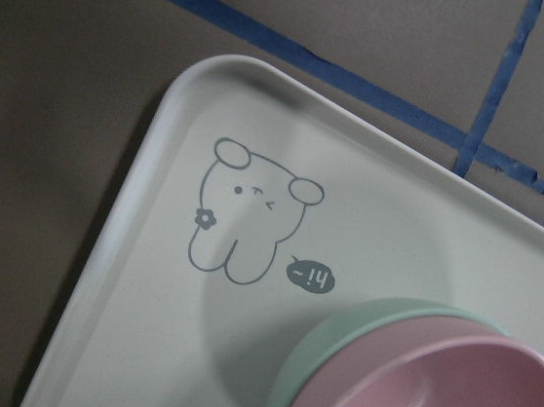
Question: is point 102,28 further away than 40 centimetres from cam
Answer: No

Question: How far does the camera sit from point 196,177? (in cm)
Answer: Around 21.2 centimetres

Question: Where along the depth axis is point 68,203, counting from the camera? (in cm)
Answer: Around 20.3 centimetres

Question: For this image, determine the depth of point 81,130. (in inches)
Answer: Around 7.8 inches

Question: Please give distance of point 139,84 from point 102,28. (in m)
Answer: Around 0.027 metres

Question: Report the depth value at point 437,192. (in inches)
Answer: Around 9.6 inches

